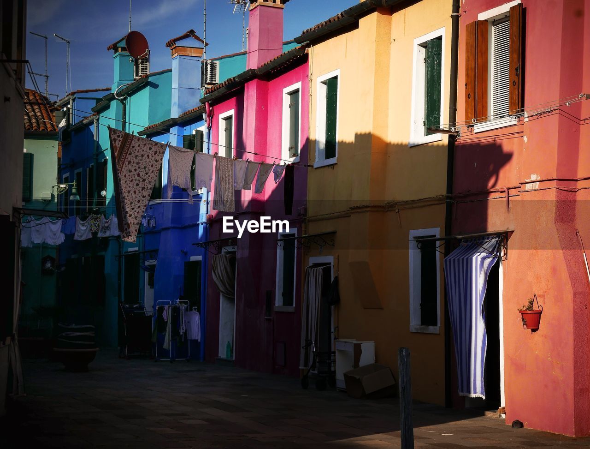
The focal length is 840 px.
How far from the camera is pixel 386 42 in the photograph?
52.4 ft

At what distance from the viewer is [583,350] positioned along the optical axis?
1096 centimetres

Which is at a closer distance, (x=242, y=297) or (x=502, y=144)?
(x=502, y=144)

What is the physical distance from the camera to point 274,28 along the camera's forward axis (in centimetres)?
2197

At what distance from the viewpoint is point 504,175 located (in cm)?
1271

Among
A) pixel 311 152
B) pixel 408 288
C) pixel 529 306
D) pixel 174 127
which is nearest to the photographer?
pixel 529 306

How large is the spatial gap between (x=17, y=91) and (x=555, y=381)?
29.8 feet

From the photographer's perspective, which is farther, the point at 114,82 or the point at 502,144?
the point at 114,82

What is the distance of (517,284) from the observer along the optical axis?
12039mm

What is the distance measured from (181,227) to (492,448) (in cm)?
1685

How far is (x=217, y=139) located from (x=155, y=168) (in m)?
8.40

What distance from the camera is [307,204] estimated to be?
741 inches

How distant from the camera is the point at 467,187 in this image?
1359cm

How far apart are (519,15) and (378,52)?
4093mm

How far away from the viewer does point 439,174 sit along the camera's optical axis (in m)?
14.2

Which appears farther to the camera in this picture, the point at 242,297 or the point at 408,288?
the point at 242,297

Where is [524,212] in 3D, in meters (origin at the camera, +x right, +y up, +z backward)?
(3.30, 0.17, -12.02)

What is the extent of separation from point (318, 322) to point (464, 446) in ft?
25.0

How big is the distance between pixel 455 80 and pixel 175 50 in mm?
15719

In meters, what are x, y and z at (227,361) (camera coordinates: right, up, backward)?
(-1.79, -3.64, -22.31)

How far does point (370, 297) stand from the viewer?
15898 millimetres

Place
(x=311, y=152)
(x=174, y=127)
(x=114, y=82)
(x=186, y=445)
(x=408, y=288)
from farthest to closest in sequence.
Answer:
(x=114, y=82)
(x=174, y=127)
(x=311, y=152)
(x=408, y=288)
(x=186, y=445)

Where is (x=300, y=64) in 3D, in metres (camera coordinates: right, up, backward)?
(0.13, 3.71, -19.48)
